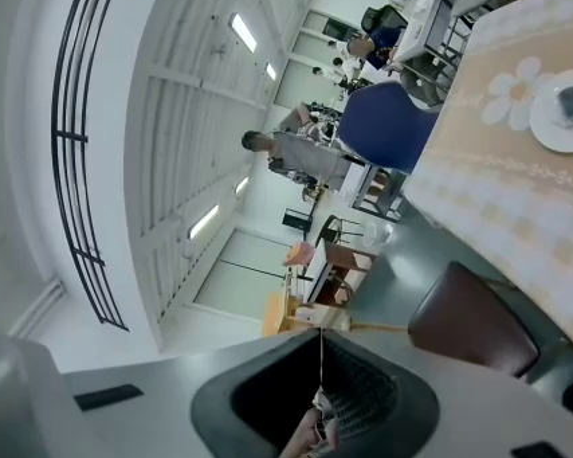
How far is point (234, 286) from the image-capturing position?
484.3 cm

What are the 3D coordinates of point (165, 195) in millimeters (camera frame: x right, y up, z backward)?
(-1705, 464, -2716)

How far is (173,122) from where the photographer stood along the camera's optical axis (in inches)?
90.54

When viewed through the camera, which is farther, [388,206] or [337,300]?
[337,300]

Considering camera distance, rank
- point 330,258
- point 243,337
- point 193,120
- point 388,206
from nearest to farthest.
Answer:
point 388,206, point 330,258, point 193,120, point 243,337

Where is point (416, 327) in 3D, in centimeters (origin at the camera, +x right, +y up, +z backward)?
(45.1, -35.5, -58.4)

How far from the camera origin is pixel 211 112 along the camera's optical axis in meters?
3.10

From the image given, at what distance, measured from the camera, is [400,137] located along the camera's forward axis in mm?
871

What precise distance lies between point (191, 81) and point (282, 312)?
12.291ft

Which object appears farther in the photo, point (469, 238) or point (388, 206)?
point (388, 206)

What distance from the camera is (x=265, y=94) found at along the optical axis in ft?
15.43

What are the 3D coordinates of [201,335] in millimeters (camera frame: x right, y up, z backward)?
(-1608, -1925, -3463)

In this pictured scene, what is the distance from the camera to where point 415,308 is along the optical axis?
1.07m

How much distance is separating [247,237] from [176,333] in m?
3.38

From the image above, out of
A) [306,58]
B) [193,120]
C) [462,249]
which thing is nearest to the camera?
[462,249]

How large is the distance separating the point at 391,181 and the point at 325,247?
88.0cm

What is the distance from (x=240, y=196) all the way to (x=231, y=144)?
1.51 m

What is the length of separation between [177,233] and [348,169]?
3.03 metres

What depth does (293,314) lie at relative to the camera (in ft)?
12.12

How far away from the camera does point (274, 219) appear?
5.75 metres

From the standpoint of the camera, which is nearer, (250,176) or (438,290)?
(438,290)

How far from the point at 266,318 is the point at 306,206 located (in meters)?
3.02

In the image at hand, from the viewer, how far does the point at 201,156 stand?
3426mm
